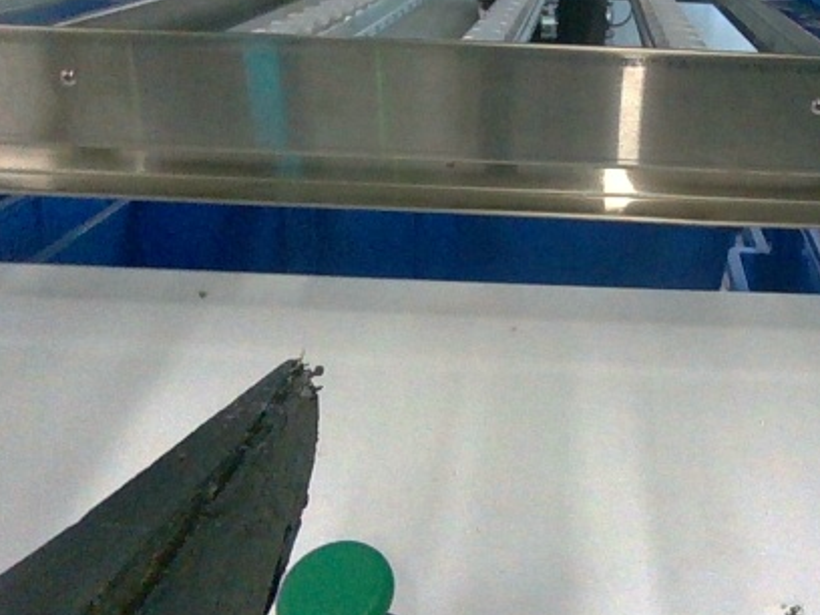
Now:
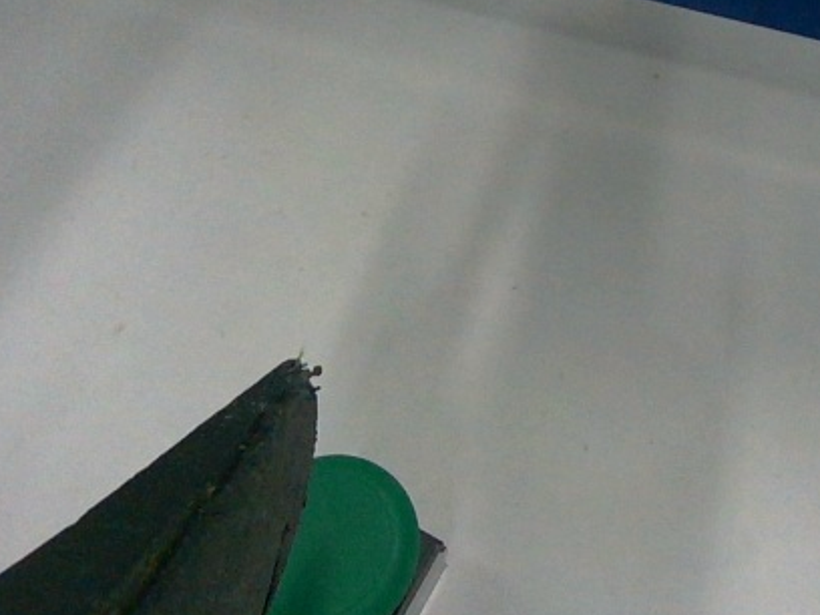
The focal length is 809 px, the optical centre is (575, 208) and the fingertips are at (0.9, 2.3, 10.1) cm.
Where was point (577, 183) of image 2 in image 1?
[467, 405]
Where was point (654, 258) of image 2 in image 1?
[527, 440]
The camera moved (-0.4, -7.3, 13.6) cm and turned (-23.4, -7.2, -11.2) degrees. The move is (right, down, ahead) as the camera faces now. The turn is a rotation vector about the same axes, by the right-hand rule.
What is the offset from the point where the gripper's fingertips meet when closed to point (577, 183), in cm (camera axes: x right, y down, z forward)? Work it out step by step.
In image 1: (467, 405)
Lens distortion: small
With the camera's turn undone = (467, 405) rotated by (23.4, 7.2, 11.2) degrees = (568, 57)
Disparity in y = 57 - 183 = -126 px
Pixels from centre = 57 - 208 = -151 px
Depth = (focal length × move down - pixels from centre × move ahead) / disparity = (809 × (-7.3) - (-151) × 13.6) / (-126) = (-5905.7 - (-2053.6)) / (-126) = -3852.1 / (-126) = 30.6 cm
Right of the camera = (x - centre x) × depth / focal length = (577 - 575) × 30.6 / 809 = 0.1 cm
Down from the camera = (y - centre y) × depth / focal length = (183 - 208) × 30.6 / 809 = -0.9 cm
Offset = (right, down, depth) - fingertips = (0.1, -0.9, 30.6) - (0.9, 2.3, 10.1) = (-0.8, -3.2, 20.5) cm
Between the fingers? no
